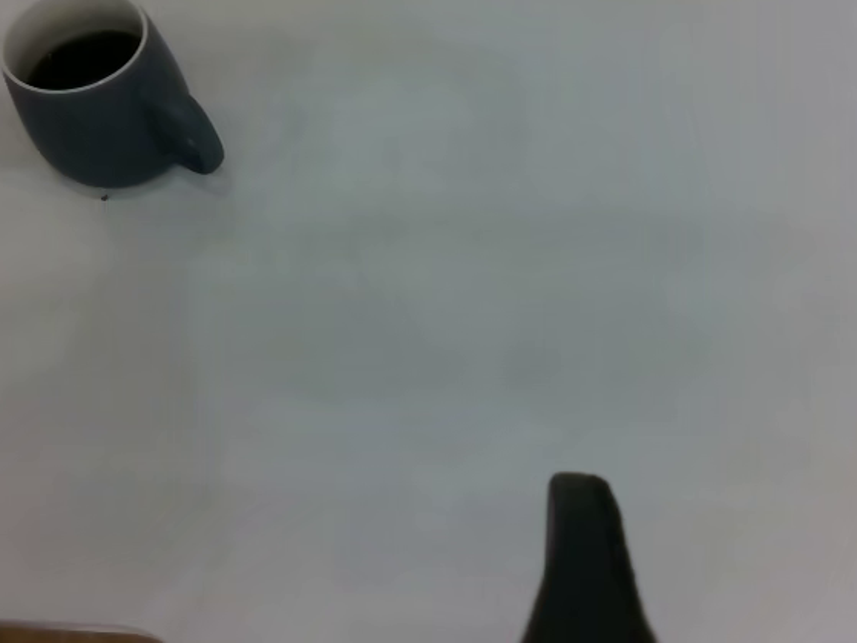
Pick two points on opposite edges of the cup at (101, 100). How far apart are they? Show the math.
Actual size ≈ 9.5 cm
Edge pixels: (33, 140), (174, 59)
Apparent size = √((174 - 33)² + (140 - 59)²) = 163 px
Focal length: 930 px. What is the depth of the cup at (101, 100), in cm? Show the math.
Depth = focal length · actual size / apparent size = 930 · 9.5 / 163 = 54.2 cm
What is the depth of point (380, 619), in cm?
44.7
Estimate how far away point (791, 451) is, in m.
0.49
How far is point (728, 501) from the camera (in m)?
0.47
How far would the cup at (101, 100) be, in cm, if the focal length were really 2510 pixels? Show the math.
Depth = focal length · actual size / apparent size = 2510 · 9.5 / 163 = 146.3 cm
